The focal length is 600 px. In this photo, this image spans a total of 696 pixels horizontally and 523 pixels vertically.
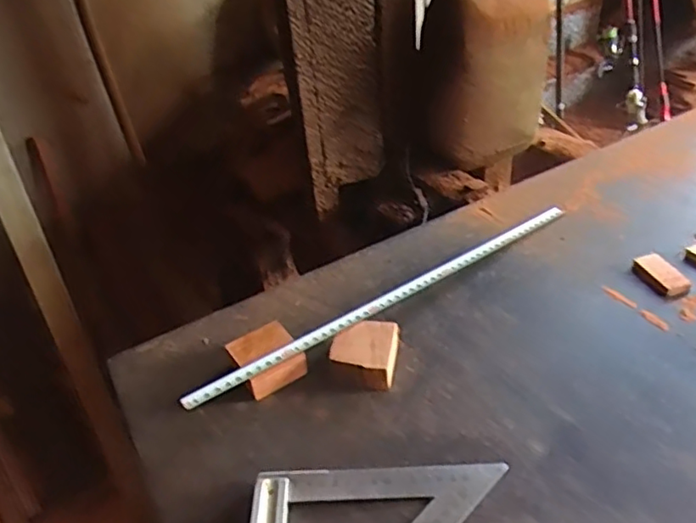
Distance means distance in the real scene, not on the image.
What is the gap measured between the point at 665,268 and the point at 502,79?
37.3cm

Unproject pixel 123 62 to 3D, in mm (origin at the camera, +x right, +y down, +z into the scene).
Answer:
(-450, -399, 1199)

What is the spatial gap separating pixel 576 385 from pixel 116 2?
1.081m

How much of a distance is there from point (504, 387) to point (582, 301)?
0.141m

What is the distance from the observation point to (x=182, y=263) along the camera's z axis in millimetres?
1577

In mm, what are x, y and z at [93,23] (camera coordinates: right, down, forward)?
(-479, -448, 1126)

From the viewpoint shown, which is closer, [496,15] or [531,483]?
[531,483]

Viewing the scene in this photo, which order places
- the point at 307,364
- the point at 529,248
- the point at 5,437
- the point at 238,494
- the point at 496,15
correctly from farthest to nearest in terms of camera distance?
the point at 5,437, the point at 496,15, the point at 529,248, the point at 307,364, the point at 238,494

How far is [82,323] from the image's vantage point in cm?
129.3

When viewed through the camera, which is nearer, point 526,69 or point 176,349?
point 176,349

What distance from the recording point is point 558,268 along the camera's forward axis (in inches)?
25.54

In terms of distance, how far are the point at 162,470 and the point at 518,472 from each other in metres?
0.282

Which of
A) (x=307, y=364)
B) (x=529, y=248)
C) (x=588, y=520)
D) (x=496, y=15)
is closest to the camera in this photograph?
(x=588, y=520)

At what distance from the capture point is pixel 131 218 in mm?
1463

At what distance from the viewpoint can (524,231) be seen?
0.691m

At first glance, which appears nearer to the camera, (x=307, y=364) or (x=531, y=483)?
(x=531, y=483)

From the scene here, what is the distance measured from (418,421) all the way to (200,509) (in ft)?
0.615

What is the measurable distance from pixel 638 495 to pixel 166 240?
4.298ft

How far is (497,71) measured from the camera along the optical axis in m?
0.843

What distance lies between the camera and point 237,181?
1.540m

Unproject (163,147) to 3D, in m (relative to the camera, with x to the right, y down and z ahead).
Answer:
(-0.436, -0.269, 1.411)

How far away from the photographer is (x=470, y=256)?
652mm

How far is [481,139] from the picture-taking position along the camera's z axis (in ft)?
2.953
